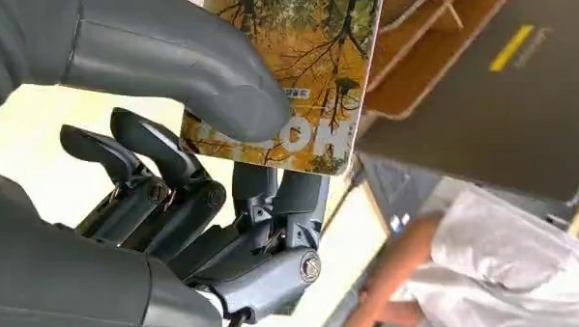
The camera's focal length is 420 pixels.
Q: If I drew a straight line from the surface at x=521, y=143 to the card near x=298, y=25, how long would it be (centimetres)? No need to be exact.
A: 32
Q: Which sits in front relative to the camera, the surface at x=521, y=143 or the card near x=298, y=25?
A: card near x=298, y=25
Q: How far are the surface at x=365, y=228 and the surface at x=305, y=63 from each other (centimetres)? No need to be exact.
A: 53
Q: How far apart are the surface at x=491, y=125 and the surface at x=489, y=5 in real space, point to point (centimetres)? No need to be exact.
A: 12
